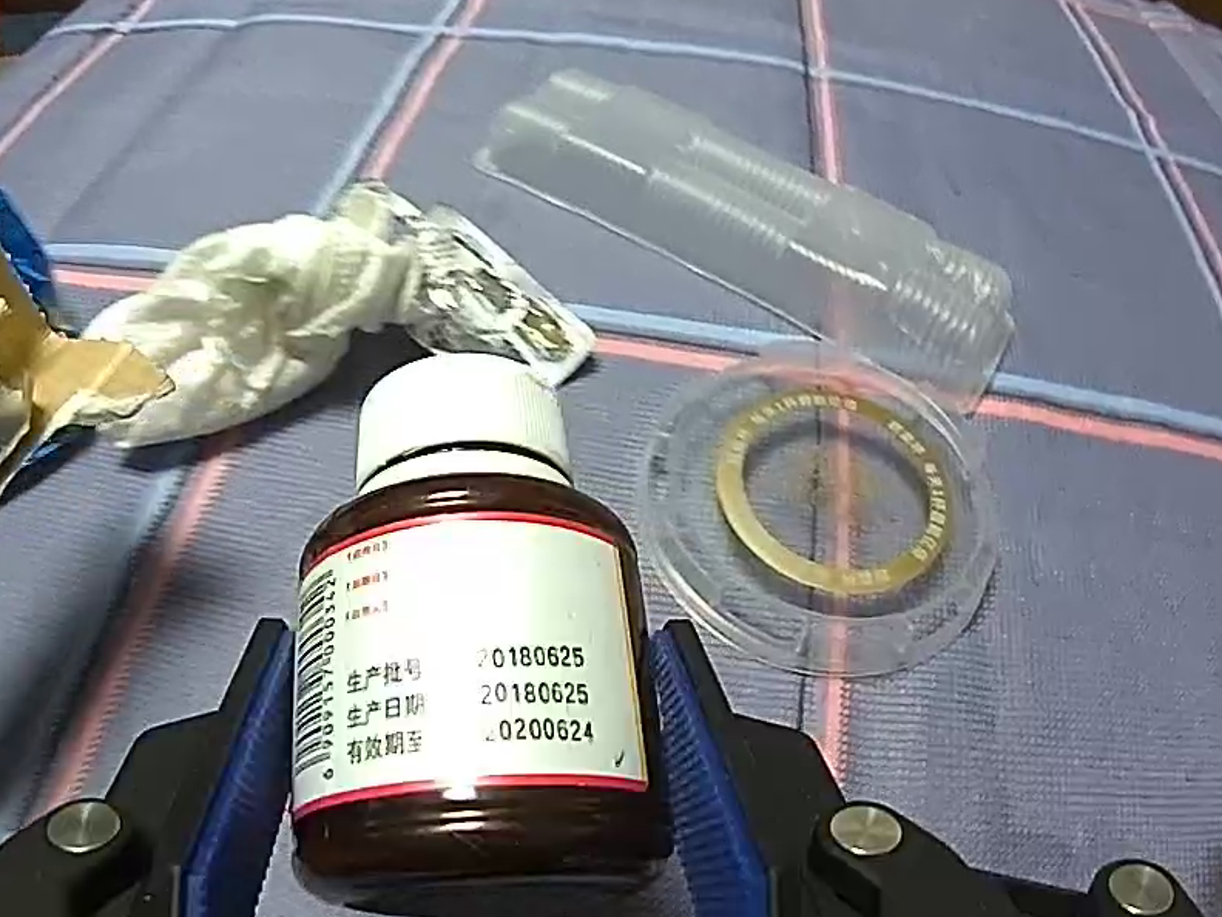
- In the real world, how wide is the brown bottle? (Unit: mm) No need to be exact.
- Measured across, the brown bottle comes to 39 mm.
- Estimate how far from the lens the brown bottle is. (Unit: mm) No need to be exact.
- The range from the camera to the brown bottle is 97 mm.
